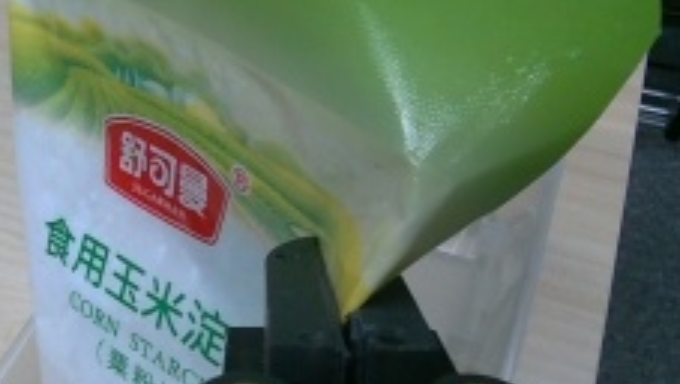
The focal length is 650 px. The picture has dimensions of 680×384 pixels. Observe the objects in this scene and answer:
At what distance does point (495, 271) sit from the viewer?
27.5 cm

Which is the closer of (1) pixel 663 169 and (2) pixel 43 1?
(2) pixel 43 1

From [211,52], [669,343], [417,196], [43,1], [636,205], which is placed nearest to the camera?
[417,196]

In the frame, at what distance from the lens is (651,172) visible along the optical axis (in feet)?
3.68

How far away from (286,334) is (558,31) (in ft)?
0.17

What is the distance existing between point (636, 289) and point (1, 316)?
3.033ft

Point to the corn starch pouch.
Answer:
(232, 181)

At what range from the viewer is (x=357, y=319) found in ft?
0.28

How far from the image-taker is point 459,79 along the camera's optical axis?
0.09m

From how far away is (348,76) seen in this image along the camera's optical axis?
0.301 ft

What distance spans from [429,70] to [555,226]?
21.8 cm

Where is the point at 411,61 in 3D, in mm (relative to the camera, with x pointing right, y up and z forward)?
(9, 17, 89)

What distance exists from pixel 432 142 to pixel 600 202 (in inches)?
9.15

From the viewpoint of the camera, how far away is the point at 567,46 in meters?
0.09

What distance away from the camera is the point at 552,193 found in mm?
295

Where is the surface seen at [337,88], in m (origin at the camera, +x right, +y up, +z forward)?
(-0.001, 0.014, 0.093)

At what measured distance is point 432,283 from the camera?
0.898 ft

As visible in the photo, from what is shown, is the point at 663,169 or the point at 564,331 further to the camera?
the point at 663,169
